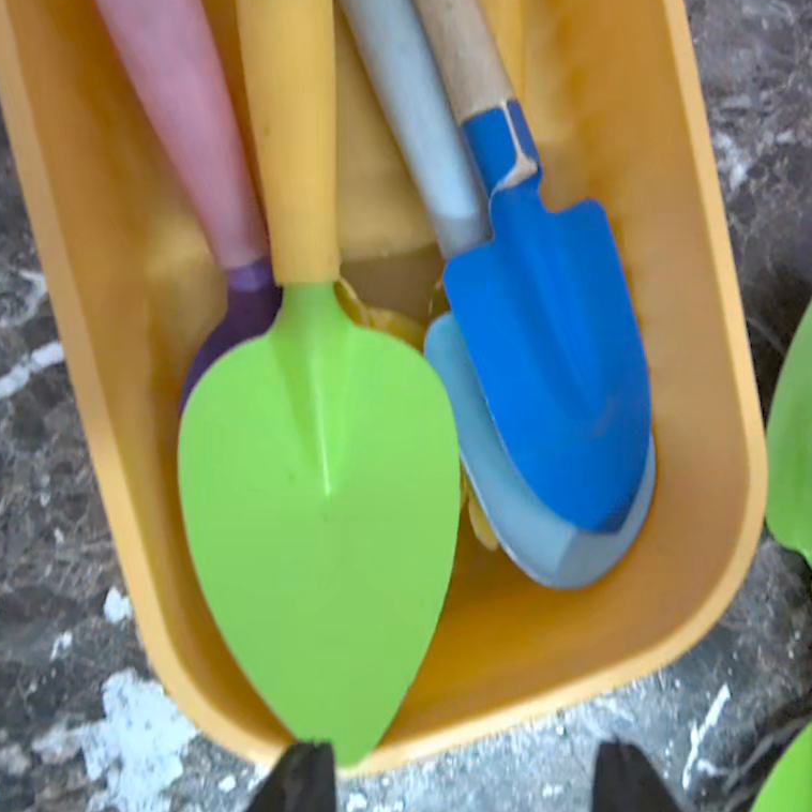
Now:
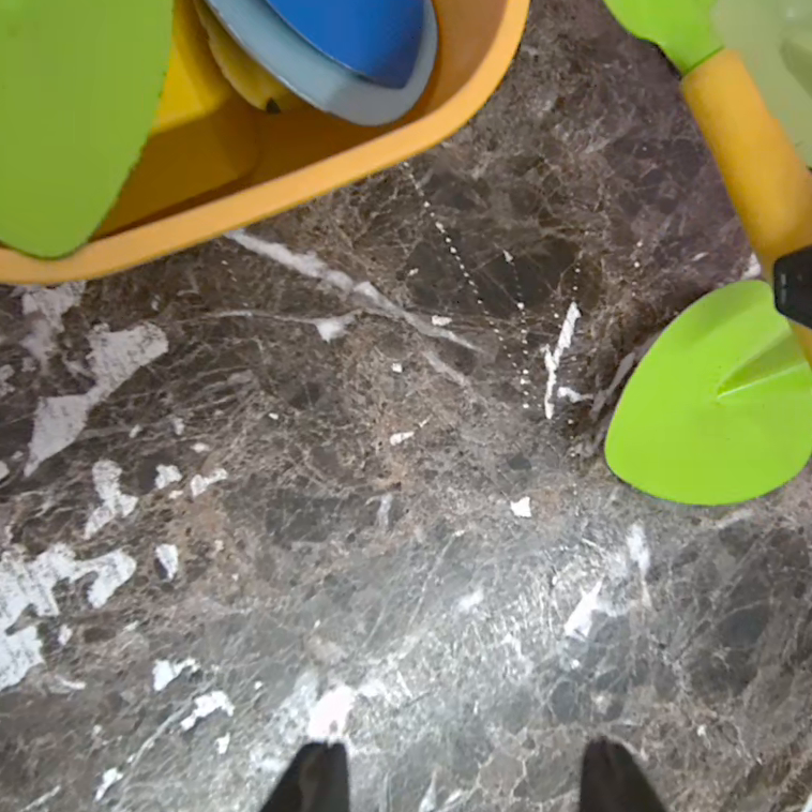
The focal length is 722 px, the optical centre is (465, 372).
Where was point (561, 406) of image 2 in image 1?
[698, 778]
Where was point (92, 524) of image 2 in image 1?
out of view
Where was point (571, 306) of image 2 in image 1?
[723, 688]
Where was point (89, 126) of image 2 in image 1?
[379, 631]
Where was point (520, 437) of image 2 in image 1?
hidden
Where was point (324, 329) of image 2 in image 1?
hidden
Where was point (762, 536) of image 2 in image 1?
out of view
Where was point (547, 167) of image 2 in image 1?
hidden
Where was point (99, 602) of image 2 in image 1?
out of view
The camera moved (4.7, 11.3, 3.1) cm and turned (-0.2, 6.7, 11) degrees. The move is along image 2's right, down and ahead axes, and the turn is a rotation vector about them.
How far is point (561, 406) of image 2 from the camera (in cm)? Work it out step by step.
Same point in image 1: (698, 778)
Lens distortion: small, but non-square pixels can throw off triangulation
Depth ≈ 24.6 cm
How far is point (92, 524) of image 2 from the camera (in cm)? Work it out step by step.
Same point in image 1: out of view, so can't triangulate
Depth ≈ 19.9 cm
